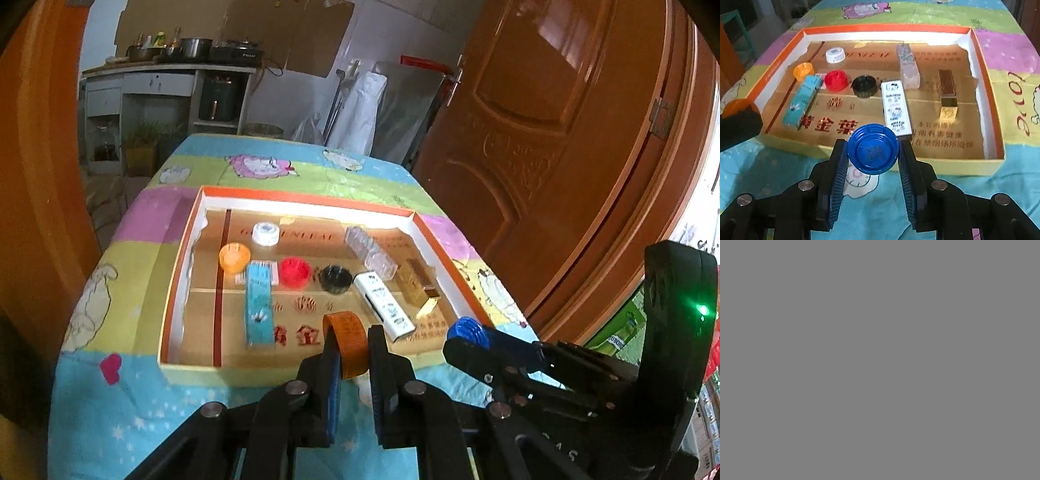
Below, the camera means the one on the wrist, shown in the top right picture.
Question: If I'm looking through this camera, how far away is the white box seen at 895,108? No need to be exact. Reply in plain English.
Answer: The depth is 0.22 m.

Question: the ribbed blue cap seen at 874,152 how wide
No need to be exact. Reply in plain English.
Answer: Somewhere near 0.03 m.

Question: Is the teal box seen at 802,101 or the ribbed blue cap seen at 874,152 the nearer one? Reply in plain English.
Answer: It looks like the ribbed blue cap is nearer.

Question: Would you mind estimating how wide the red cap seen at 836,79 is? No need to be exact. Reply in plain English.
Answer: Roughly 0.03 m.

